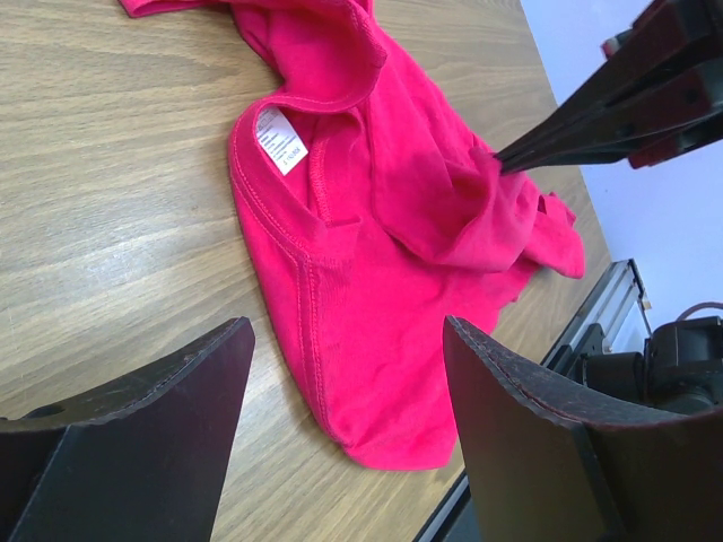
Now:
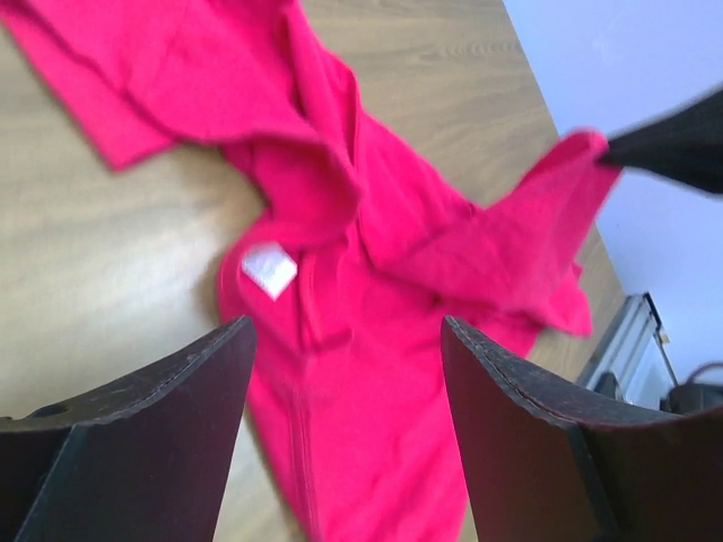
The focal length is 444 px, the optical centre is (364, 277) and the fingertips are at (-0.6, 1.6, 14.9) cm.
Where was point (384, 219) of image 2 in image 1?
[393, 125]
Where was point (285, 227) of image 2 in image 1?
[299, 98]
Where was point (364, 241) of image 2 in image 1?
[372, 142]
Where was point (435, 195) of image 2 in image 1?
[442, 117]
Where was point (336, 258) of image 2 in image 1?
[348, 143]
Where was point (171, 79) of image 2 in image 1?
out of view
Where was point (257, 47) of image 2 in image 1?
out of view
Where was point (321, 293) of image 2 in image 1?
[331, 177]
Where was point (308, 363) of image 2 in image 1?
[318, 231]
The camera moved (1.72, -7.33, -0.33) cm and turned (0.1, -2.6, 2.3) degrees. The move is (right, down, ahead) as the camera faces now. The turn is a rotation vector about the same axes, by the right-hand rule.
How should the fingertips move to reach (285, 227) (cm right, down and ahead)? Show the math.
In image 1: (299, 98)
Lens distortion: small
Without the rotation = (299, 98) rotated by (-0.1, 2.6, -2.3) degrees = (312, 102)
Shift in y = 102 - 227 = -125 px
Pixels from centre = 102 - 277 = -175 px
Depth = (focal length × move down - pixels from centre × move ahead) / shift = (444 × (-7.33) - (-175) × (-0.33)) / (-125) = (-3254.52 - 57.75) / (-125) = -3312.27 / (-125) = 26.5 cm
Right of the camera = (x - centre x) × depth / focal length = (285 - 364) × 26.5 / 444 = -4.7 cm
Down from the camera = (y - centre y) × depth / focal length = (227 - 277) × 26.5 / 444 = -3.0 cm
Offset = (right, down, depth) - fingertips = (-4.7, -3.0, 26.5) - (-0.6, 1.6, 14.9) = (-4.1, -4.6, 11.6) cm
Would the fingertips close on that exact spot? no
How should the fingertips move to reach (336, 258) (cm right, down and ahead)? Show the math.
In image 1: (348, 143)
Lens distortion: small
Without the rotation = (348, 143) rotated by (-0.1, 2.6, -2.3) degrees = (363, 144)
Shift in y = 144 - 258 = -114 px
Pixels from centre = 144 - 277 = -133 px
Depth = (focal length × move down - pixels from centre × move ahead) / shift = (444 × (-7.33) - (-133) × (-0.33)) / (-114) = (-3254.52 - 43.89) / (-114) = -3298.41 / (-114) = 28.9 cm
Right of the camera = (x - centre x) × depth / focal length = (336 - 364) × 28.9 / 444 = -1.8 cm
Down from the camera = (y - centre y) × depth / focal length = (258 - 277) × 28.9 / 444 = -1.2 cm
Offset = (right, down, depth) - fingertips = (-1.8, -1.2, 28.9) - (-0.6, 1.6, 14.9) = (-1.2, -2.8, 14.0) cm
Would the fingertips close on that exact spot? no
